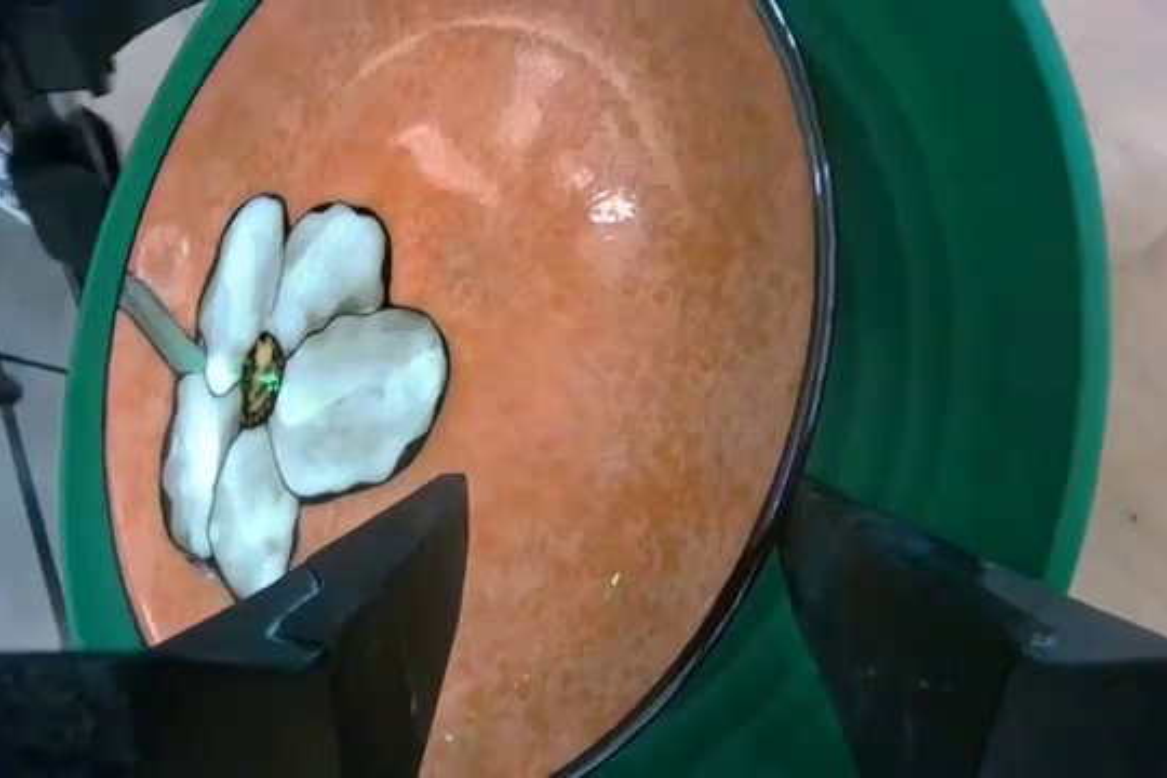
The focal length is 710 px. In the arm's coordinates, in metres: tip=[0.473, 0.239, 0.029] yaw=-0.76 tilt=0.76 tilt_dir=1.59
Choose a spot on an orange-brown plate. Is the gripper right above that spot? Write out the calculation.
Orange-brown plate: at (543, 325)
Where the gripper would land: (705, 502)
Error right in the image ~ -0.040 m
Error up in the image ~ 0.039 m
Image right, in the arm's axes = (cos(yaw), sin(yaw)) = (cos(-0.76), sin(-0.76)) = (0.725, -0.689)
Image up, in the arm's axes = (-sin(yaw), cos(yaw)) = (0.689, 0.725)
Move = error right * image right + error up * image up = -0.040 * (0.725, -0.689) + 0.039 * (0.689, 0.725) = (-0.002, 0.056) m
New position = tip + move = (0.473, 0.239) + (-0.002, 0.056) = (0.471, 0.295) m
Length of the move = sqrt((-0.002)**2 + 0.056**2) = 0.056 m
Lined up (within 0.02 m)? 0.056 >= 0.02, so no
